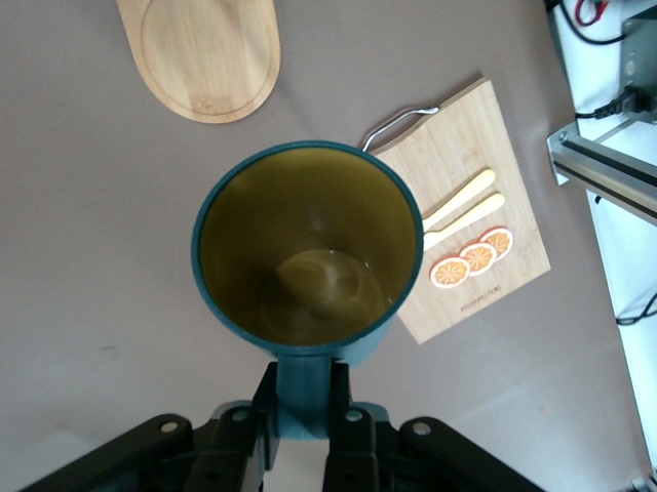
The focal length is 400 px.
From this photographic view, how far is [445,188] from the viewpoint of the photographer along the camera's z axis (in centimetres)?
50.4

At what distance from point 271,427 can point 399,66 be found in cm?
41.0

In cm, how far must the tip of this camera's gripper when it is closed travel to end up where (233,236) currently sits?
7.7

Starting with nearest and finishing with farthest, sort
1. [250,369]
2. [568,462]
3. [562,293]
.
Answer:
[250,369] < [562,293] < [568,462]

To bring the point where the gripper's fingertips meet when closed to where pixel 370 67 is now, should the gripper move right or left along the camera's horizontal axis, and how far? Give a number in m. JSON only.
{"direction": "right", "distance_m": 0.052}

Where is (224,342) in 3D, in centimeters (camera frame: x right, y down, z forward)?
(-15.9, 13.7, 58.7)

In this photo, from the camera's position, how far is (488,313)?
2.188 ft

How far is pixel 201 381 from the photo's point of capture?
619 millimetres

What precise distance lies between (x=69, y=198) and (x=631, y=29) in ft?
2.196

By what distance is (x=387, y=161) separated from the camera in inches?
18.50

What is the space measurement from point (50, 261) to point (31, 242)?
30mm

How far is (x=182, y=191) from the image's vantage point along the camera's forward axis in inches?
17.98

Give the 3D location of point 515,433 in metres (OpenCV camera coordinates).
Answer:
(0.420, 0.417, 0.900)

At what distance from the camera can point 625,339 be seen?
0.795 meters

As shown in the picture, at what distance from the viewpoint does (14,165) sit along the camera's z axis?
0.407 m

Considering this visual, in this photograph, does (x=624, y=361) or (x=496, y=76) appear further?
(x=624, y=361)

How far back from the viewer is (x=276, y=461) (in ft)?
2.535

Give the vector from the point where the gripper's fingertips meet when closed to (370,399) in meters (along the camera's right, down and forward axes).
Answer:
(0.080, 0.211, 0.563)

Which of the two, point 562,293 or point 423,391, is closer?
point 562,293

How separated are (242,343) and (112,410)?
9.28 inches

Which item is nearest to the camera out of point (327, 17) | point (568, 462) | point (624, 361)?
point (327, 17)

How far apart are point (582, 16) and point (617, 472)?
1.248 m

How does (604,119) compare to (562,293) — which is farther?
(562,293)

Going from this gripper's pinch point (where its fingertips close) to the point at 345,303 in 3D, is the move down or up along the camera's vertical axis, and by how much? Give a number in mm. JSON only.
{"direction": "up", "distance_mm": 33}

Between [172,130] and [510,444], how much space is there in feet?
3.179

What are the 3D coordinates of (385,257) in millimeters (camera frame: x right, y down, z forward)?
(26, 4, 196)

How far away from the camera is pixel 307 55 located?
1.340ft
